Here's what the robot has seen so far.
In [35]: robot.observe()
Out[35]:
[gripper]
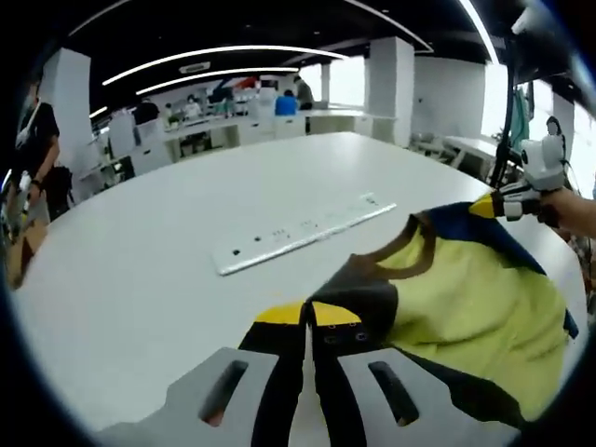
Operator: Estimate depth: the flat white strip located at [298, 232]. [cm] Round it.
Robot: 26 cm.
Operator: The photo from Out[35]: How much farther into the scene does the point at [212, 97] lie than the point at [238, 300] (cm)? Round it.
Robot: 407 cm.
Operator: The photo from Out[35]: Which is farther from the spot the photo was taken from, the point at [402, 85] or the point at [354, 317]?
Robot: The point at [402, 85].
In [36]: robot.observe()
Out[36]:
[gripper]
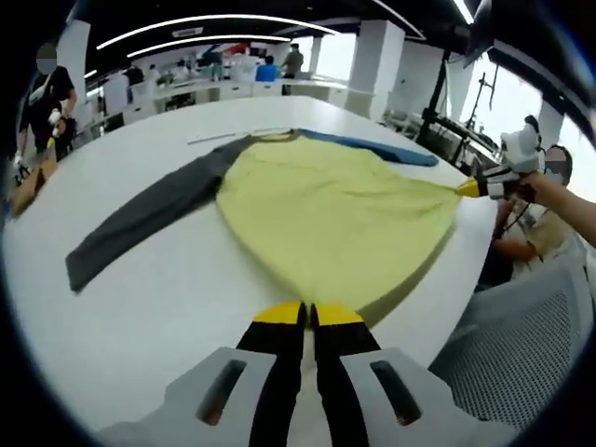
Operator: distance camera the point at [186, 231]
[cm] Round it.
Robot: 21 cm.
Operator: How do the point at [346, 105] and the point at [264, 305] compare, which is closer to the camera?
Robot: The point at [264, 305].
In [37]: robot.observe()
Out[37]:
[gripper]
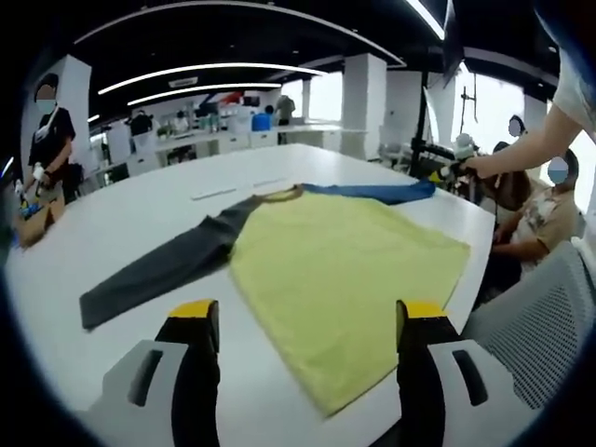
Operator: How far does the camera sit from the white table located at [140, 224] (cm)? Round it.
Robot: 35 cm.
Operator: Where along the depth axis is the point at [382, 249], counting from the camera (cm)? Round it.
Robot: 30 cm.
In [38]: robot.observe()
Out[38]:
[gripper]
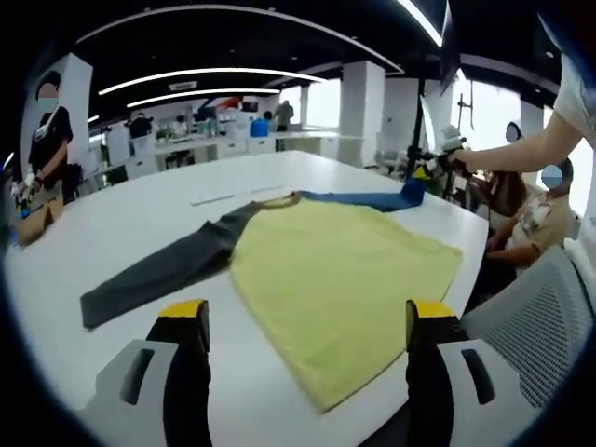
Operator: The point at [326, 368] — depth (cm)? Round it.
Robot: 15 cm.
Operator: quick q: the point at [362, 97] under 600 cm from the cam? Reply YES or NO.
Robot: YES.
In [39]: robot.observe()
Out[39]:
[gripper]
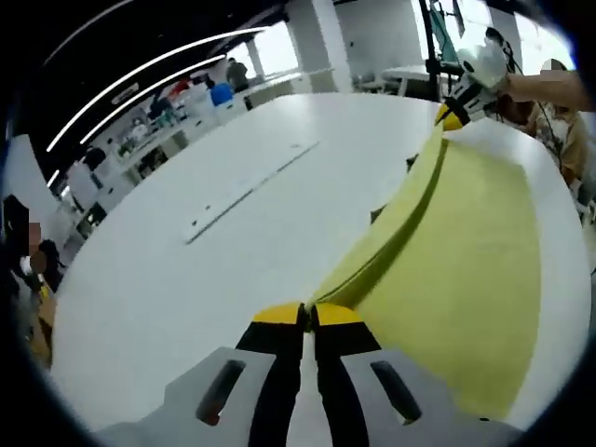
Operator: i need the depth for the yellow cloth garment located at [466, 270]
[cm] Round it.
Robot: 12 cm.
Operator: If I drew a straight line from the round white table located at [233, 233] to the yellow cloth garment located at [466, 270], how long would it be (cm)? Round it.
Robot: 24 cm.
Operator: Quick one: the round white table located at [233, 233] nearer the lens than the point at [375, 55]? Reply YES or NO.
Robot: YES.
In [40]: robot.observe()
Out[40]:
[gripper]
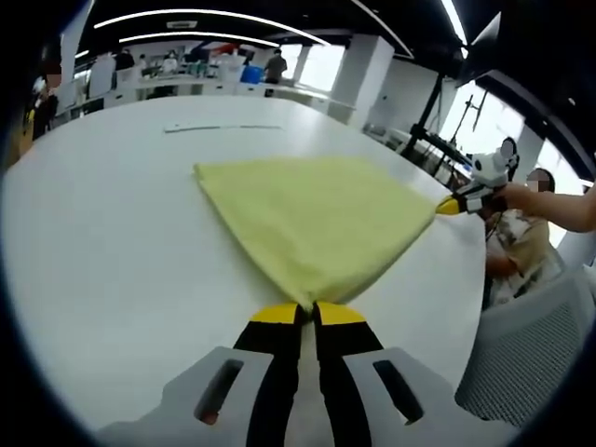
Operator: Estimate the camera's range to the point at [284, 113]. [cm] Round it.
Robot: 65 cm.
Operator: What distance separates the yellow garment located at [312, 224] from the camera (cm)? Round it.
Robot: 19 cm.
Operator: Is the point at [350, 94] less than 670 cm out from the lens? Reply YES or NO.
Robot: YES.
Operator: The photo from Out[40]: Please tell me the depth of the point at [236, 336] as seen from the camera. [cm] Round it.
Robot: 10 cm.
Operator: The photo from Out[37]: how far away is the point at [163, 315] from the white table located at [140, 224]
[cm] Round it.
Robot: 30 cm.
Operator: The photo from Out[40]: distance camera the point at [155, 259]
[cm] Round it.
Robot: 12 cm.
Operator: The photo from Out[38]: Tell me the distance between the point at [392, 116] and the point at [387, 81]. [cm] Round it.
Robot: 99 cm.
